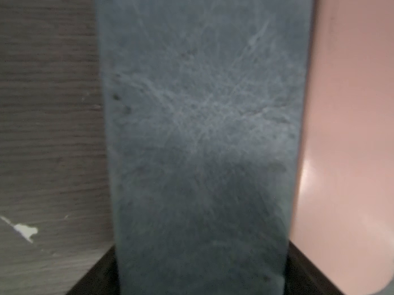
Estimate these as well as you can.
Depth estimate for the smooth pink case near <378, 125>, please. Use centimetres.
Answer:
The distance between the lens and the smooth pink case near <378, 125> is 8.0 cm.
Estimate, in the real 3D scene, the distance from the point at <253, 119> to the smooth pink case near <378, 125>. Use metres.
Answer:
The 3D distance between the point at <253, 119> and the smooth pink case near <378, 125> comes to 0.063 m.
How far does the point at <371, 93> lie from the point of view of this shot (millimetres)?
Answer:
The range from the camera to the point at <371, 93> is 76 mm.
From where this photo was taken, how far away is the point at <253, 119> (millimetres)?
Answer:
In this image, the depth of the point at <253, 119> is roughly 60 mm.
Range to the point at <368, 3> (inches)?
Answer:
Seen from the camera, the point at <368, 3> lies at a depth of 2.6 in.
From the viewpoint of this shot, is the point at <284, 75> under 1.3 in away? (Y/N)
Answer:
N
